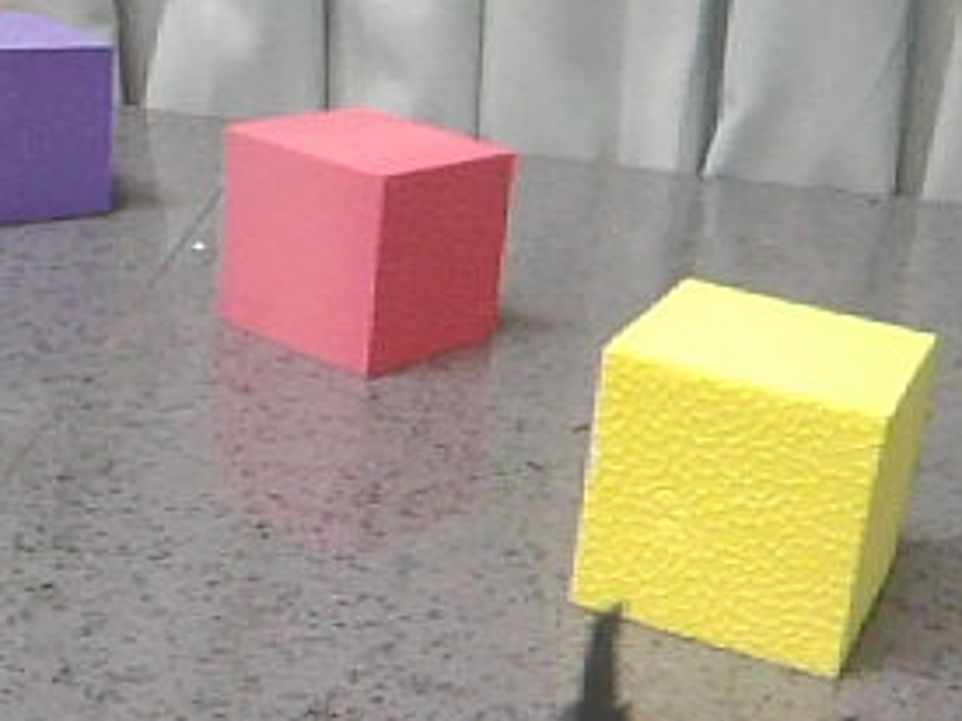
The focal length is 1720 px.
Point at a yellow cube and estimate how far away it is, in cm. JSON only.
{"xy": [757, 435], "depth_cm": 34.5}
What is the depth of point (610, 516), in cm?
36.4
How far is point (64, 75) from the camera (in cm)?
57.9
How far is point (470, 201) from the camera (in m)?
0.502
